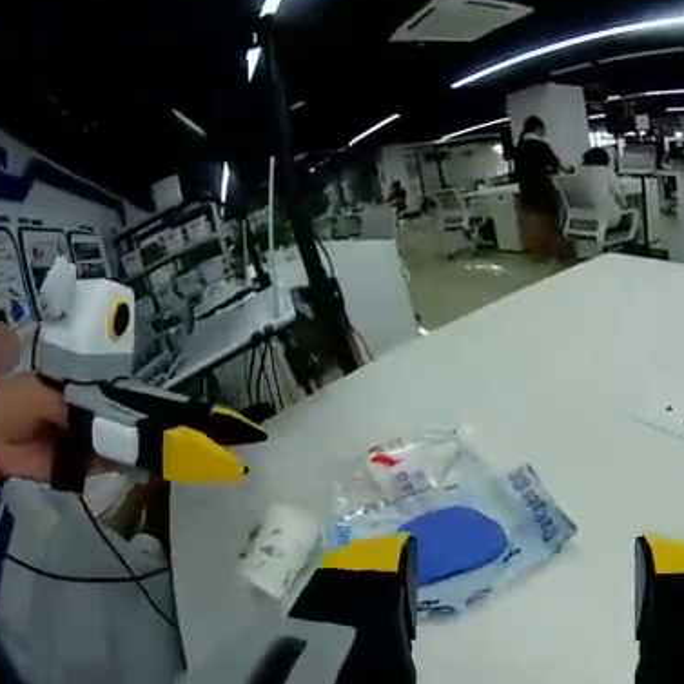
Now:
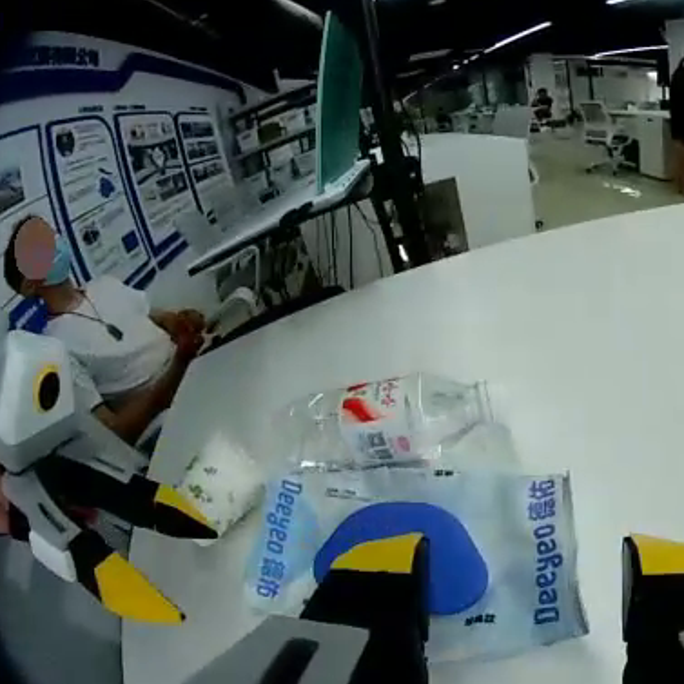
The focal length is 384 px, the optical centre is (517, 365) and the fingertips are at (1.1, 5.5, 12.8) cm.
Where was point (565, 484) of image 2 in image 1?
[530, 468]
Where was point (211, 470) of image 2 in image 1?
[277, 531]
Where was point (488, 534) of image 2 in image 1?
[495, 509]
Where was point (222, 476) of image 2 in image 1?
[287, 533]
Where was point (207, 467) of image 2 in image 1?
[273, 529]
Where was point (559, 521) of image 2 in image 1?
[534, 486]
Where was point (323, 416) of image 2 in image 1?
[360, 472]
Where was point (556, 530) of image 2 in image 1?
[534, 491]
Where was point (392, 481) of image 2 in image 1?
[418, 503]
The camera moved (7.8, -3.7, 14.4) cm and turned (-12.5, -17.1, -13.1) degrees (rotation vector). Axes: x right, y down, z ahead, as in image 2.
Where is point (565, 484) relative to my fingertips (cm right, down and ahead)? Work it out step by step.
Match in image 1: (530, 468)
Lens distortion: small
Without the rotation = (530, 468) rotated by (12.5, 17.1, 13.1) degrees = (631, 398)
Parallax in y = 398 - 484 = -86 px
Pixels from centre = 398 - 365 = 33 px
Depth = (focal length * move down - pixels from centre * move ahead) / parallax = (384 * (-3.7) - 33 * 14.4) / (-86) = (-1420.8 - 475.2) / (-86) = -1896 / (-86) = 22.0 cm
Right of the camera ≈ 2.8 cm
Down from the camera ≈ 7.1 cm
From the fingertips = (right, down, depth) - fingertips = (2.8, 7.1, 22.0) - (1.1, 5.5, 12.8) = (1.7, 1.6, 9.2) cm
Would the fingertips close on that exact spot? no
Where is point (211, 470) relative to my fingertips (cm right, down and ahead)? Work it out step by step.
Match in image 1: (277, 531)
Lens distortion: too large to triangulate
Depth by eye ≈ 20.1 cm
Right of the camera ≈ -21.9 cm
Down from the camera ≈ 7.5 cm
From the fingertips = (right, down, depth) - fingertips = (-21.9, 7.5, 20.1) - (1.1, 5.5, 12.8) = (-23.0, 2.0, 7.3) cm
Would the fingertips close on that exact spot? no
